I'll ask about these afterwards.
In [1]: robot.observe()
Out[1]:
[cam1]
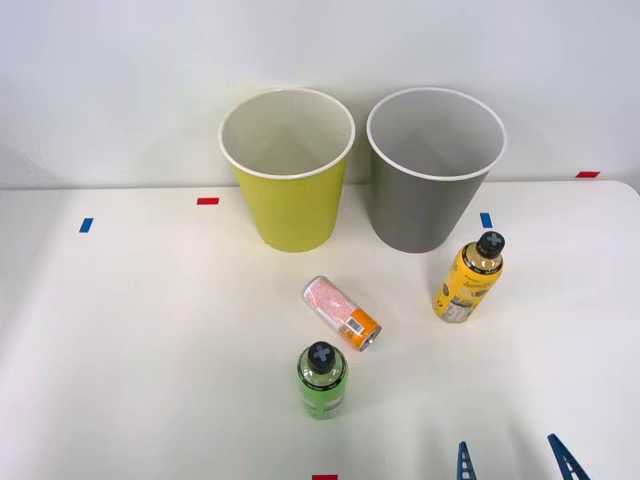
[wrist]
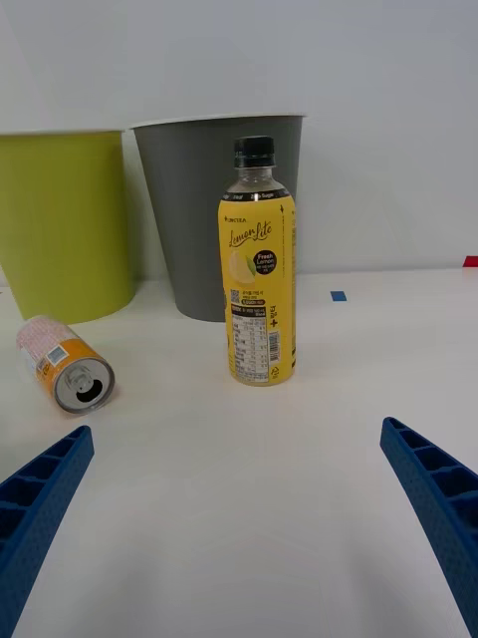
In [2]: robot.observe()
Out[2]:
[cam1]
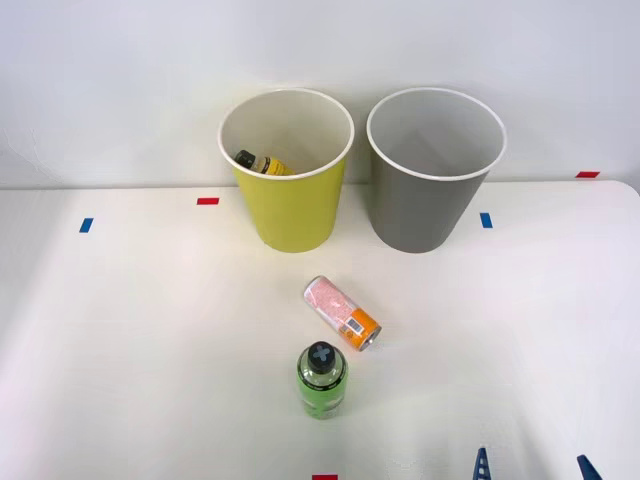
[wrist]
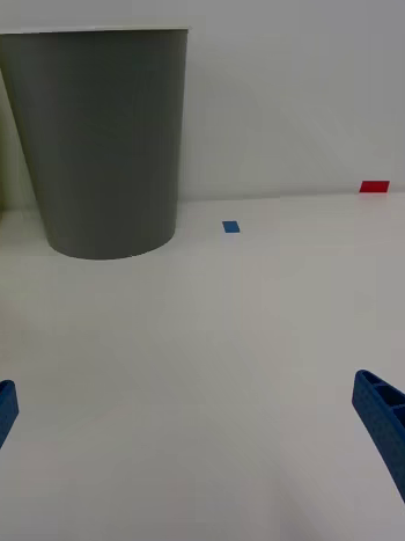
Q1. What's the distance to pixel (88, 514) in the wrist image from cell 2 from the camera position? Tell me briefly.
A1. 9.3 inches from the camera.

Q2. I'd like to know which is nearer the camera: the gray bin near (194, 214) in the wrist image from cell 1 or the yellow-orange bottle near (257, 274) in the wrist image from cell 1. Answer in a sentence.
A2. It looks like the yellow-orange bottle is nearer.

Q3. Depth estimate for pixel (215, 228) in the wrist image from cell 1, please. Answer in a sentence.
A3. Its depth is about 16.9 inches.

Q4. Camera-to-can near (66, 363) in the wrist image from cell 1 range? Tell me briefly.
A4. Approximately 12.6 inches.

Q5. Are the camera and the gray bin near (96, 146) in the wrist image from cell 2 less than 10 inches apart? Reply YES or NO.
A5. NO

